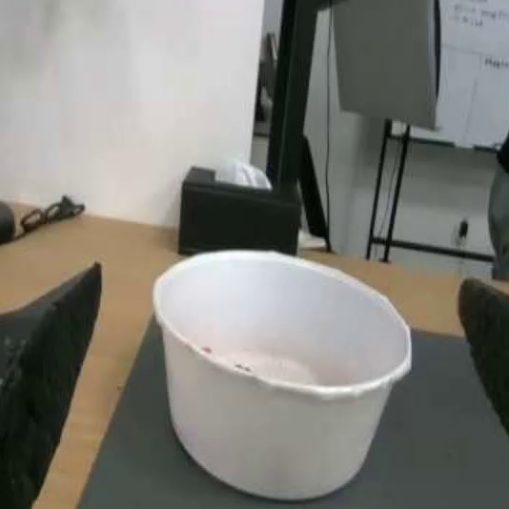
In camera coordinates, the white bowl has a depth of 51.1 cm.
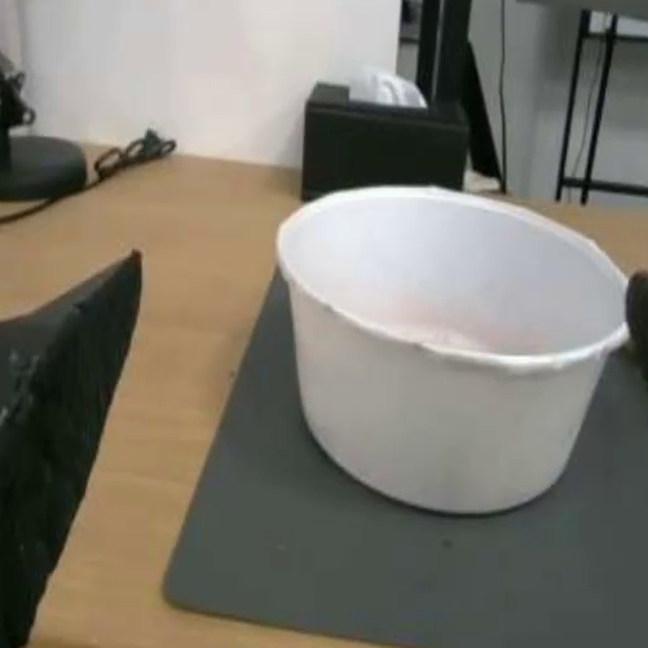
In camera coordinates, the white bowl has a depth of 50.7 cm.
